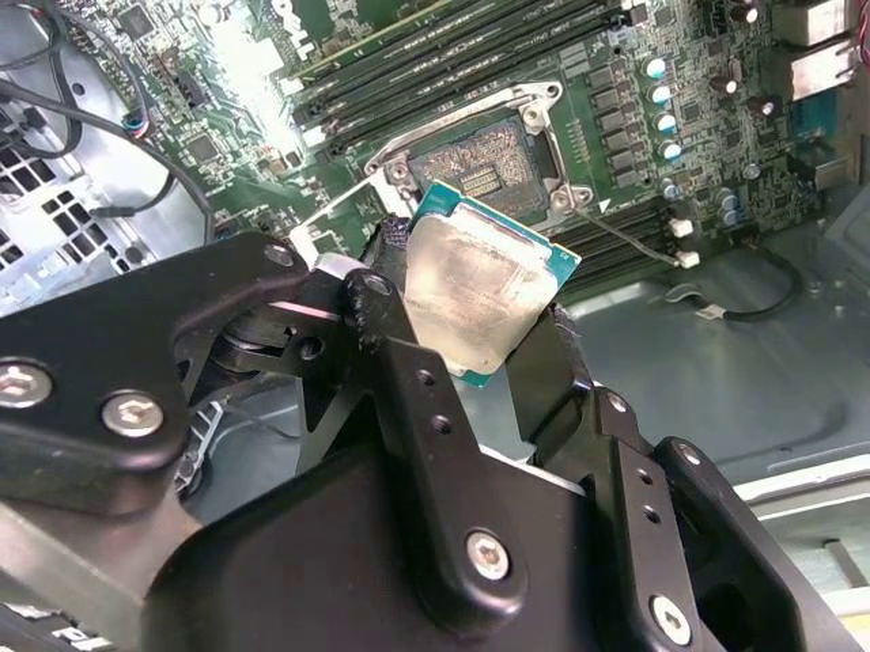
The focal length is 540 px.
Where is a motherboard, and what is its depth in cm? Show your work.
Position in the image: (662, 125)
Edge pixels: (159, 148), (847, 148)
Size in the image = 847 − 159 = 688 px
Physical size ≈ 32.8 cm
Distance from the camera = focal length × physical size ÷ size in the image = 540 × 32.8 ÷ 688 = 25.7 cm
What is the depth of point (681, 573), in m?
0.075
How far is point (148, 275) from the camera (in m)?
0.083
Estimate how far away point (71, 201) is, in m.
0.288
